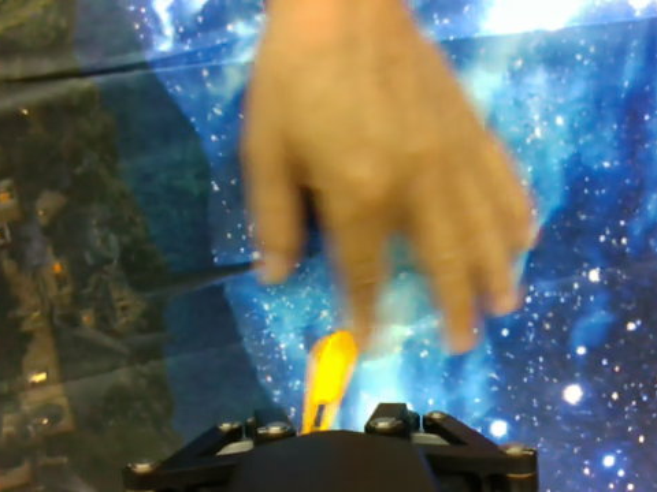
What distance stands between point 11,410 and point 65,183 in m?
0.110

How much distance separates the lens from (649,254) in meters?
0.291

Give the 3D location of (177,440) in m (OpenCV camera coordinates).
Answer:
(-0.072, 0.093, 0.294)

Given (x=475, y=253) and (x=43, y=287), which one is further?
(x=43, y=287)

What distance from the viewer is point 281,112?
0.744 ft

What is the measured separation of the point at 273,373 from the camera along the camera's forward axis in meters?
0.293

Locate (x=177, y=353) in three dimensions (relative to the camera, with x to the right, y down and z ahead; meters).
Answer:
(-0.071, 0.051, 0.292)

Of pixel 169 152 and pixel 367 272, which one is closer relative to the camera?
pixel 367 272

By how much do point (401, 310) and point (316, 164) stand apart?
0.096 metres

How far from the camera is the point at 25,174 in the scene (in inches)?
11.24

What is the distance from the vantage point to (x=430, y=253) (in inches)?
9.34

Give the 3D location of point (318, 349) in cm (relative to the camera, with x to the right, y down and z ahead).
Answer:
(-0.5, 4.9, 29.2)

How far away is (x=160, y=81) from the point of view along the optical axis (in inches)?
11.14

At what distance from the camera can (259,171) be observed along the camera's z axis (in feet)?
0.784

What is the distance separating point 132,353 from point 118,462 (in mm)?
53

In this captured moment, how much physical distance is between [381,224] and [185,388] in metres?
0.130

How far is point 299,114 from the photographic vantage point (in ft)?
0.735

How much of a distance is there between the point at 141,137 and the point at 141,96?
0.72 inches

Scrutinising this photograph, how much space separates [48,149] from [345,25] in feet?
0.502

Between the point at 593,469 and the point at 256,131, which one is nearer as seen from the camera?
the point at 256,131

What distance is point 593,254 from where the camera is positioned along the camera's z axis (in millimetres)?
290
